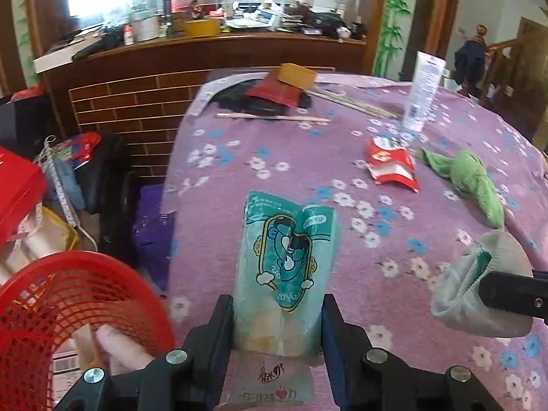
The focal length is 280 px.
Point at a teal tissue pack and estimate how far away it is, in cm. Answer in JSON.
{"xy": [290, 241], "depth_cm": 12.3}
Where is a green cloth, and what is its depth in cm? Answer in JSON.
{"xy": [464, 170], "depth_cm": 33.1}
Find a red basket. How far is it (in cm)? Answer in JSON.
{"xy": [60, 293], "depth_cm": 21.4}
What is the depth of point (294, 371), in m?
0.104
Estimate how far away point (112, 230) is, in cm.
74.3
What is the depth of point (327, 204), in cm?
32.0
